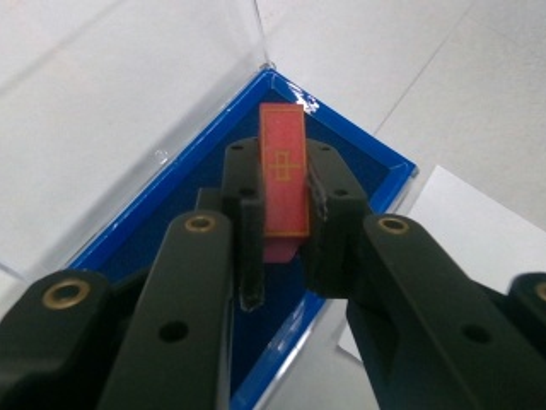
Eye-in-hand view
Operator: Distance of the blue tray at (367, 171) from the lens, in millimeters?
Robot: 163
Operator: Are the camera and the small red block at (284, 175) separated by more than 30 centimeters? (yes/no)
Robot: No
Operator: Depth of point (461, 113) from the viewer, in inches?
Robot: 7.9
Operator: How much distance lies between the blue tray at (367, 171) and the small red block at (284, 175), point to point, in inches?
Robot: 2.9
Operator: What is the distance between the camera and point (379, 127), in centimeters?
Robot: 19.0
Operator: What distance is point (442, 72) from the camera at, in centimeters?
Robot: 21.0
